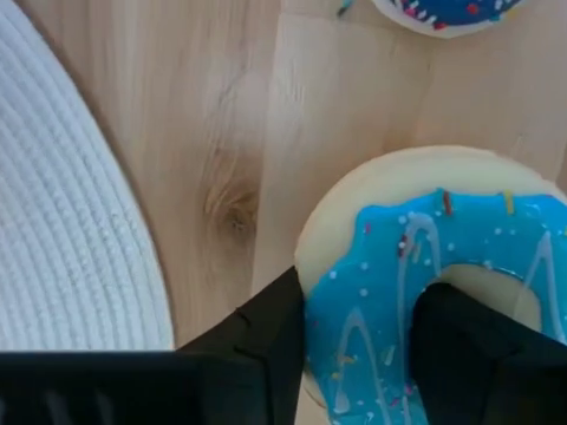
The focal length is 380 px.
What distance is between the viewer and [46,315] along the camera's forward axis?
0.479 feet

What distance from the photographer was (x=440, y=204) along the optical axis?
0.076 m

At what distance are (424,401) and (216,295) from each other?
76 millimetres

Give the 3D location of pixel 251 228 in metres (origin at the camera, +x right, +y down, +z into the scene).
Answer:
(-0.010, 0.005, 0.125)

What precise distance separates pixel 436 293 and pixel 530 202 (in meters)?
0.027

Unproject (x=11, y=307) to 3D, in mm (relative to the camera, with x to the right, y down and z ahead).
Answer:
(-98, 34, 147)

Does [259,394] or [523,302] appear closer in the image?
[259,394]

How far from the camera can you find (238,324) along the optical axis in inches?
2.78

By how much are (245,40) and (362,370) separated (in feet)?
0.299

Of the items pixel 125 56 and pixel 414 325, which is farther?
pixel 125 56

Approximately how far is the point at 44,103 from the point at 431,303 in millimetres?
123

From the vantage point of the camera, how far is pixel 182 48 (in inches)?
4.41

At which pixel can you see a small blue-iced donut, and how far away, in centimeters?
(460,272), 8.0 centimeters

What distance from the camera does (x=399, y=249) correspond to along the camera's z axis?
7.8cm

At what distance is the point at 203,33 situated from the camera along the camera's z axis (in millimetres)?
110

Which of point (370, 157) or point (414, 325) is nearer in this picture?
point (414, 325)

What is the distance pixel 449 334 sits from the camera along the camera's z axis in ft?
0.226

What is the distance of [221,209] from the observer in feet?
0.409
